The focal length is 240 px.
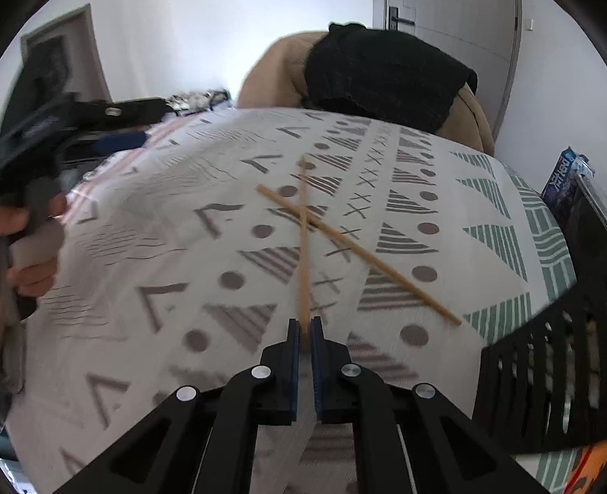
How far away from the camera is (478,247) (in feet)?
0.546

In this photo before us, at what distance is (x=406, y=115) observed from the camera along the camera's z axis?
1.149 feet

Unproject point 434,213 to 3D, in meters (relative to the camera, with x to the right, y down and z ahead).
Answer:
(0.116, -0.031, 0.192)

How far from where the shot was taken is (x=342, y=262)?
16.2 cm

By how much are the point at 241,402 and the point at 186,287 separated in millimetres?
116

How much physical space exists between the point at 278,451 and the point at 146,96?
106.05 inches

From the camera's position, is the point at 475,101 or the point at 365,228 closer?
the point at 365,228

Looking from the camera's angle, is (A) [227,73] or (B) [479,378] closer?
(B) [479,378]

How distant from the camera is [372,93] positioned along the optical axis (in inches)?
13.79

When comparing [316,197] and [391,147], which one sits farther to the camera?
[391,147]

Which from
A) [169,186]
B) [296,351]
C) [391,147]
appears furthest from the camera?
[391,147]

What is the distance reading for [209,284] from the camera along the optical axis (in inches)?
6.16

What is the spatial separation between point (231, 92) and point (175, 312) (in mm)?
1917

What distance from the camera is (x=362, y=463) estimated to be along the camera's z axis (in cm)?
4.0

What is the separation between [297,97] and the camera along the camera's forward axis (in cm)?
40.6

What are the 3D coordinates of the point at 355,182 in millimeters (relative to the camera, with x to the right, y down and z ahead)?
(49, -61, 222)

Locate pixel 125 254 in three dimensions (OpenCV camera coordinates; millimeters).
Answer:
(-160, 4, 176)

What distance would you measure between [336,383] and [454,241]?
0.511ft

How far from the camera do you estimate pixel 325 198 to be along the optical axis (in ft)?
0.673

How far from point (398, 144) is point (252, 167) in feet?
0.613

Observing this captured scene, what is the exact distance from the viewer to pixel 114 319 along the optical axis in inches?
5.42

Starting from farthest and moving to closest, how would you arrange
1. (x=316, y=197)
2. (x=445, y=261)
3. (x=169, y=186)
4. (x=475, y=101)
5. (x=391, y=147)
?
1. (x=475, y=101)
2. (x=391, y=147)
3. (x=169, y=186)
4. (x=316, y=197)
5. (x=445, y=261)

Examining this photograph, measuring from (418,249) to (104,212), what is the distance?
1.090 ft
